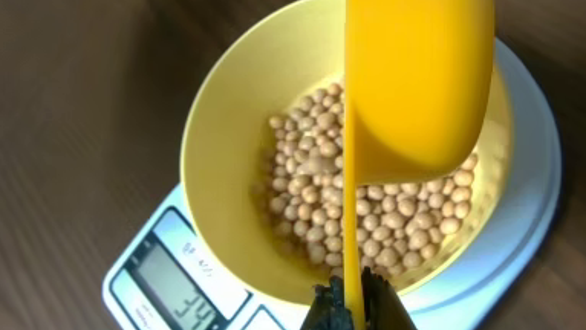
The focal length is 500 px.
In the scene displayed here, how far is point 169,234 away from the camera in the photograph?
0.259 metres

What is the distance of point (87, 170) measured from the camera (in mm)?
322

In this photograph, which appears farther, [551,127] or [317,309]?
[551,127]

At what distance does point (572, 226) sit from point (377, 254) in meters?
0.093

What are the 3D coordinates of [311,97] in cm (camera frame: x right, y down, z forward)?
(0.9, -3.1, 22.2)

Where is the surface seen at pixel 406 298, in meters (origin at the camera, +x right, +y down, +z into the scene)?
(0.044, 0.052, 0.190)

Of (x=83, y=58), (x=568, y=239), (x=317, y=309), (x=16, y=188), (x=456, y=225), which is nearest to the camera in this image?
(x=317, y=309)

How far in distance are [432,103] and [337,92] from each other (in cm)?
11.6

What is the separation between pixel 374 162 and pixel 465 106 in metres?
0.024

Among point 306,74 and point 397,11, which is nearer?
point 397,11

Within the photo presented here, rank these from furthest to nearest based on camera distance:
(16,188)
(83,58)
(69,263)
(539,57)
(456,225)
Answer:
(83,58)
(16,188)
(69,263)
(539,57)
(456,225)

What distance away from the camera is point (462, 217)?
0.180 m

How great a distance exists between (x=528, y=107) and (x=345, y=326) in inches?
5.98

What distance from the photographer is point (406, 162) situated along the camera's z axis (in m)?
0.108

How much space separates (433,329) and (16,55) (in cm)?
35.9

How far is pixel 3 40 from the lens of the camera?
0.402 metres

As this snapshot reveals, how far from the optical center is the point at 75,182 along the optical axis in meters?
0.323

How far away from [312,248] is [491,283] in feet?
0.237

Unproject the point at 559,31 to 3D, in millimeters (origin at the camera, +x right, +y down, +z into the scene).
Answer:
(137, -69, 240)

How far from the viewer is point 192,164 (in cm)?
19.2

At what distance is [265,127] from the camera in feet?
0.717

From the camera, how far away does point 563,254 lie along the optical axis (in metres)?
0.206
